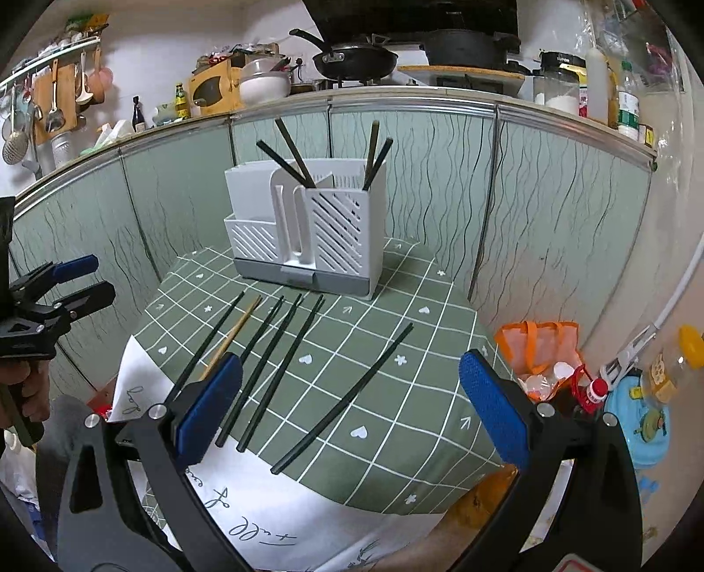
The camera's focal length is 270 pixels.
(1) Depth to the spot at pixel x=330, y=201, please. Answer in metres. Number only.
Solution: 0.313
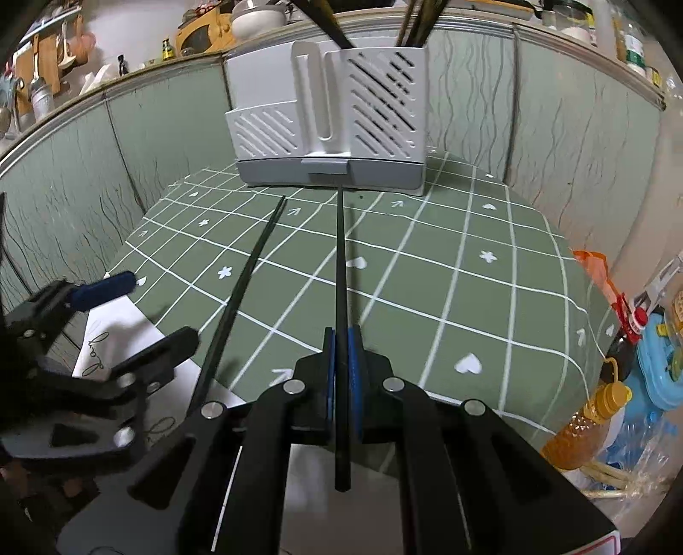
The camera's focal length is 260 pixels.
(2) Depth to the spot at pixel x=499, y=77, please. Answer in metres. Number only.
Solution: 0.369
